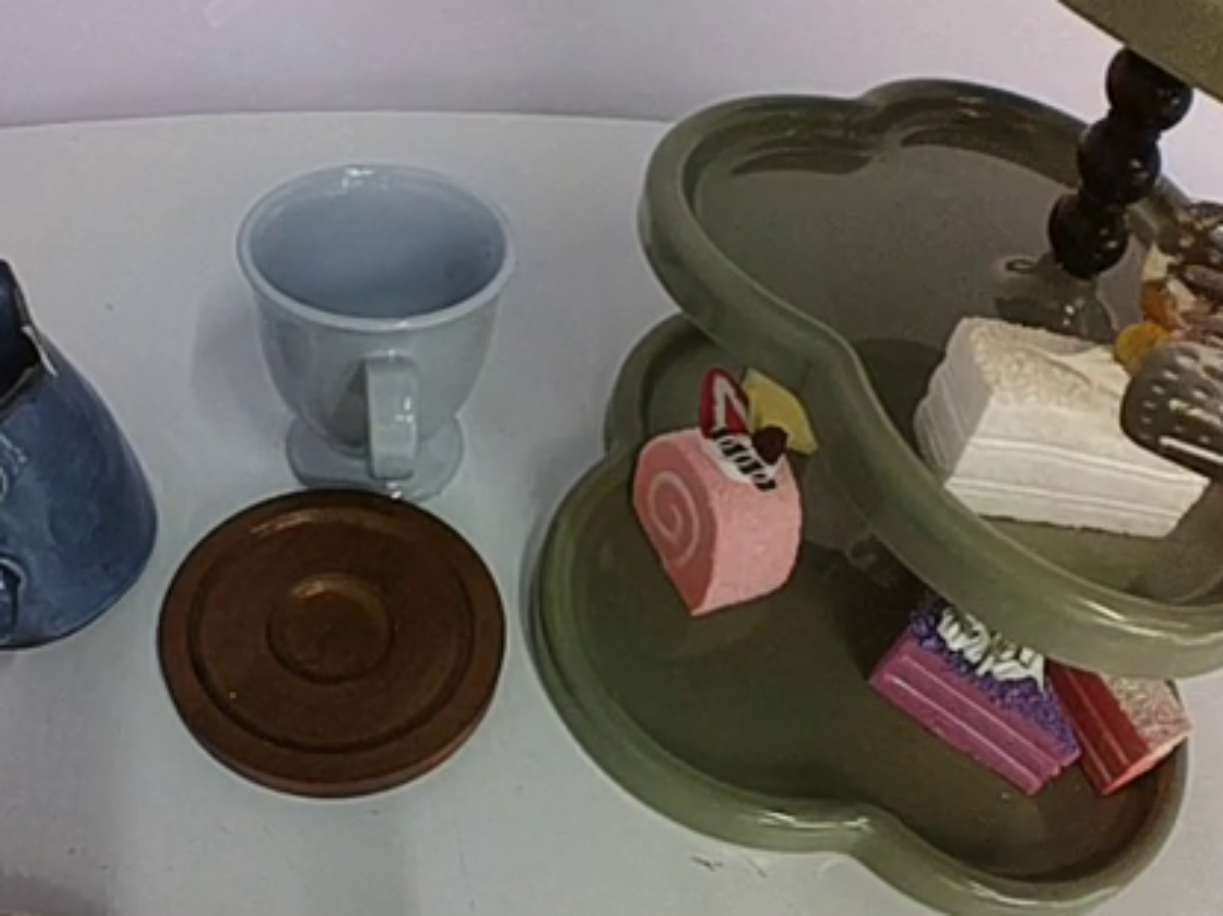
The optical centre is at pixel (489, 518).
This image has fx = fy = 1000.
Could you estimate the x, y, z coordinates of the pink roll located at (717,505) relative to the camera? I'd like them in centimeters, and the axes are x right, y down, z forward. (7.1, -0.4, 31.1)
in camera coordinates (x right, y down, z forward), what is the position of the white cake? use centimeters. (10.7, -2.0, 18.2)
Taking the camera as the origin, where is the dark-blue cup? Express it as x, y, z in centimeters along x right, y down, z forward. (-13.7, 0.1, 27.3)
